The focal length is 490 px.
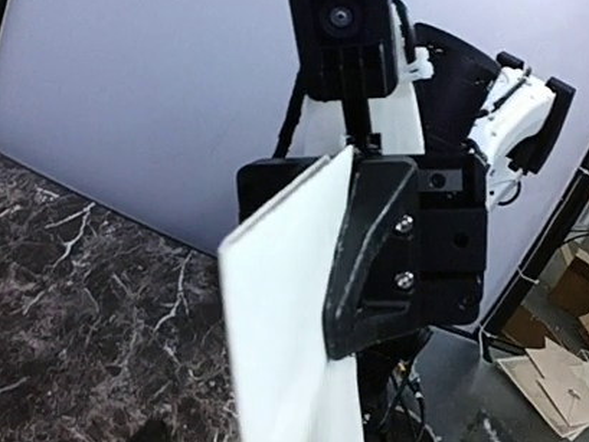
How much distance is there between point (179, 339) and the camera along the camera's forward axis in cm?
56.7

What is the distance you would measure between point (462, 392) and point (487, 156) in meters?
0.47

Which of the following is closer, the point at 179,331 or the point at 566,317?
the point at 179,331

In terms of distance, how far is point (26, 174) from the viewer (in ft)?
2.33

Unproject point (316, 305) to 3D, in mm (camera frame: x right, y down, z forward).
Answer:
(5, 20, 117)

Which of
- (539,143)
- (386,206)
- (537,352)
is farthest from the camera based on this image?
(537,352)

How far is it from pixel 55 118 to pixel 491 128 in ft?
2.28

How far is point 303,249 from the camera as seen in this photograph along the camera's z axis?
107 mm

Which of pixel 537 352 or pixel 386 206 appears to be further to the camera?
pixel 537 352

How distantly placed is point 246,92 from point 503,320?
58.2 cm

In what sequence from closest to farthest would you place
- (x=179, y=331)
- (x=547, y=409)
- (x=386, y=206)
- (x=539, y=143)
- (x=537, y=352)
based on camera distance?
(x=386, y=206), (x=539, y=143), (x=179, y=331), (x=547, y=409), (x=537, y=352)

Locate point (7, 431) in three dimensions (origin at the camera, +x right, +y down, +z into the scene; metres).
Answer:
(-0.251, 0.189, 0.360)

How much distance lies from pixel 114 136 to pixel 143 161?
0.07 metres

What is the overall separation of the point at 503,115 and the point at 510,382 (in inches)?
21.56

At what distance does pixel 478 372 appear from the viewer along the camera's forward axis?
2.460 feet

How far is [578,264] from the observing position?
332.2cm

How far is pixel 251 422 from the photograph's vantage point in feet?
0.24

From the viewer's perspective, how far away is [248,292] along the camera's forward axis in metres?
0.07

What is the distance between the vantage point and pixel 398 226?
0.548ft

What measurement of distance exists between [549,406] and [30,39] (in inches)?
41.94

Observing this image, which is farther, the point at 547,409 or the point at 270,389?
the point at 547,409

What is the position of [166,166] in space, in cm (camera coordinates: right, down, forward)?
(-20.6, -8.6, 77.3)

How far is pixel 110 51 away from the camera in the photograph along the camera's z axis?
0.71 m
